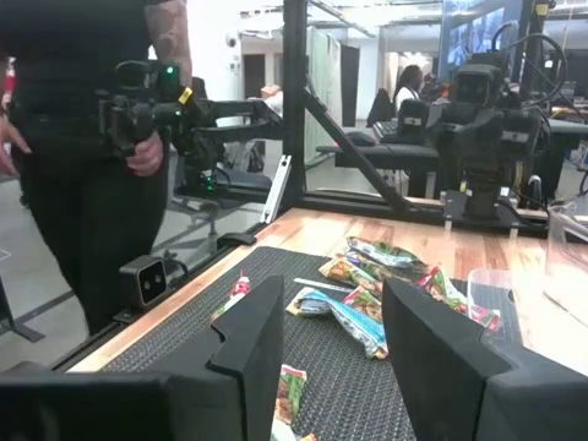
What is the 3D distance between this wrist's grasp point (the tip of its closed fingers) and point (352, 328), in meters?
0.29

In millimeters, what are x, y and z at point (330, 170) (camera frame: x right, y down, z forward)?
(80, -108, 876)

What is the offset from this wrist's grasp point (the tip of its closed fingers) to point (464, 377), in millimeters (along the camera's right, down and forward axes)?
(16, 6, -45)

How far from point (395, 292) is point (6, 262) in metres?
3.04

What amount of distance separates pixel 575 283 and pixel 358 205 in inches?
15.28

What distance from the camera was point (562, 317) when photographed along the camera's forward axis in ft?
1.45

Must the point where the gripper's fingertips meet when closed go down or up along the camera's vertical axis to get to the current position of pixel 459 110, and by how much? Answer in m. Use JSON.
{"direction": "up", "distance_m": 0.174}

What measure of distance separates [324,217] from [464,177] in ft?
0.87

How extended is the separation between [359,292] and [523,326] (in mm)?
181

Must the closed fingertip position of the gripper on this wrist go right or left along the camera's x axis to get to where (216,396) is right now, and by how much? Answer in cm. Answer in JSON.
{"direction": "left", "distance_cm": 2.1}

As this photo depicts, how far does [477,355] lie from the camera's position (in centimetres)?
6.4

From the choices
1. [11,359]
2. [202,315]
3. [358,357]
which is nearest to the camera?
[358,357]

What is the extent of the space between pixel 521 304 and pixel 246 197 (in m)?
0.60

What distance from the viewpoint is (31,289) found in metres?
2.19

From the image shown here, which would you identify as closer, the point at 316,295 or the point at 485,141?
the point at 316,295

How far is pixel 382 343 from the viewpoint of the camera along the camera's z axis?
0.37 meters

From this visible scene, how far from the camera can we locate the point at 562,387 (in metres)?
0.04

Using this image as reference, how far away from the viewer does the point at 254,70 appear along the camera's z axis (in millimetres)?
4063

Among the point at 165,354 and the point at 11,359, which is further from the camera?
the point at 11,359

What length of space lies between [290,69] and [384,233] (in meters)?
0.35

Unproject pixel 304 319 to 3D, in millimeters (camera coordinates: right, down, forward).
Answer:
(12, 107, 431)

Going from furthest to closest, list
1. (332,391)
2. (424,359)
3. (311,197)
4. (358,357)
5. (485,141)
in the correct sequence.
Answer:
1. (311,197)
2. (485,141)
3. (358,357)
4. (332,391)
5. (424,359)

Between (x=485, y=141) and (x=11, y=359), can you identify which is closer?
(x=485, y=141)

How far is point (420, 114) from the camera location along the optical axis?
0.59 meters

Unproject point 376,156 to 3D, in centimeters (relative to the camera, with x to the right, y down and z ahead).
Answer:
(25.4, -19.6, 121.8)

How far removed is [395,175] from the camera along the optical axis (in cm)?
123.3

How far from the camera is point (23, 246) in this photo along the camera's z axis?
2735 mm
